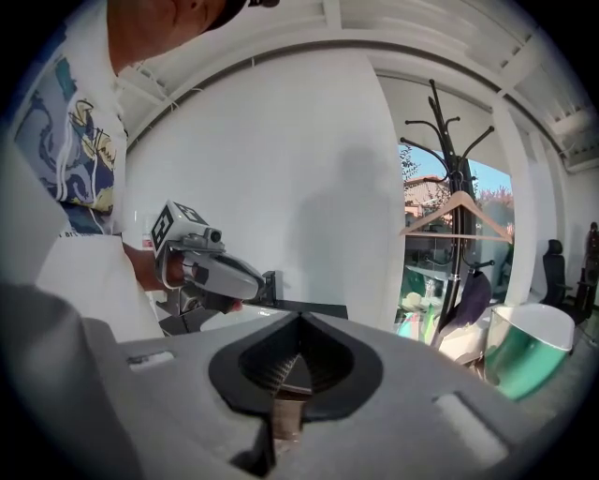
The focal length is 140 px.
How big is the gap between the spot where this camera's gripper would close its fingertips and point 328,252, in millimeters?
618

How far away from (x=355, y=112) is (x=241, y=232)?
976 mm

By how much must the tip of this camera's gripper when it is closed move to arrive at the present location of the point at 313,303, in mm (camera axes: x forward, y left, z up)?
(631, -74, -291)

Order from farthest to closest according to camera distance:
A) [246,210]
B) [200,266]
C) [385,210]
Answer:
1. [246,210]
2. [385,210]
3. [200,266]

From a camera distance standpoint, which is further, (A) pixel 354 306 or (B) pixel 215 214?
(B) pixel 215 214

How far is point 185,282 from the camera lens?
6.54 inches

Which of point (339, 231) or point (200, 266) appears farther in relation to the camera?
point (339, 231)

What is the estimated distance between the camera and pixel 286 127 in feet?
2.330

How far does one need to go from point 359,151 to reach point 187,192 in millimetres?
1242

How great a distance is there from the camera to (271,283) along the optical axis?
718 millimetres

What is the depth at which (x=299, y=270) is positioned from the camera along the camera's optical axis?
748mm

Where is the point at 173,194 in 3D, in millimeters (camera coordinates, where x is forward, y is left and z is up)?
(968, 1121, 407)

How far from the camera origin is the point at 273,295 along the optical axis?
729 millimetres

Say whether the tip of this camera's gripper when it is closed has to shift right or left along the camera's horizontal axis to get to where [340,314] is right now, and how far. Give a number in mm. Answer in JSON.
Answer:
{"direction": "right", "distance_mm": 196}

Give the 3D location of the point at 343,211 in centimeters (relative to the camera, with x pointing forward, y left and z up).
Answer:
(67.5, -21.3, 14.4)

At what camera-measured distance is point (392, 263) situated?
0.635 m

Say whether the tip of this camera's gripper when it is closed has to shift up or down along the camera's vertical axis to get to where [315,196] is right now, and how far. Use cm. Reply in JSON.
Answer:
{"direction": "up", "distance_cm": 27.9}

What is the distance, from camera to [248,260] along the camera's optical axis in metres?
0.815

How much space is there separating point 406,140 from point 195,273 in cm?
71.3

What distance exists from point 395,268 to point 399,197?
0.358 meters

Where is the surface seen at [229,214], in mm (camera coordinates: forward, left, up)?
(826, 446, 166)

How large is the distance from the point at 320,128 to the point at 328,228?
1.855ft

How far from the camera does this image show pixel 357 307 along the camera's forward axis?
2.263ft

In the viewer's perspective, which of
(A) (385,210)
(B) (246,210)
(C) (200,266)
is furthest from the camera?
(B) (246,210)

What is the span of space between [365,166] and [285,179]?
422 mm

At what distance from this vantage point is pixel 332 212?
0.688m
